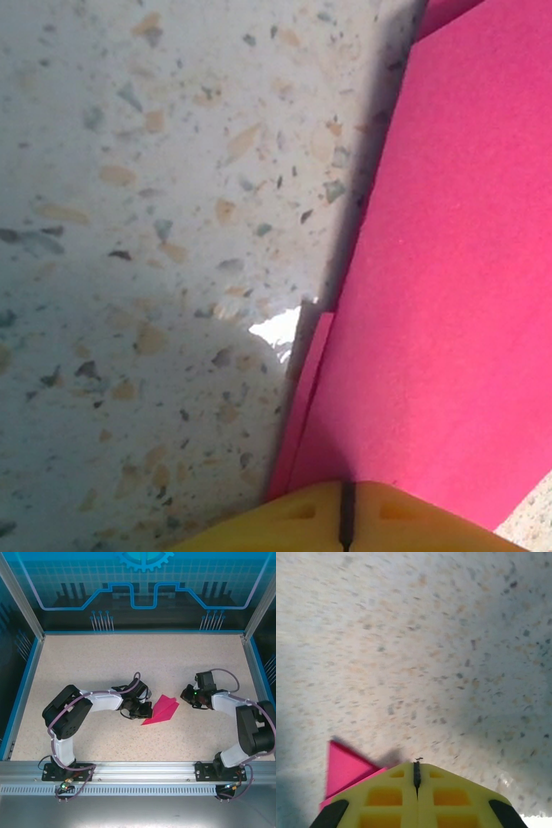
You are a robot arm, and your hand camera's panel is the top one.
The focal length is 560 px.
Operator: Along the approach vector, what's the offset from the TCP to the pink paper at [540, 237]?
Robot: 0.027 m
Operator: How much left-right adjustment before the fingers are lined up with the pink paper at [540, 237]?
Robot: 0.034 m to the right
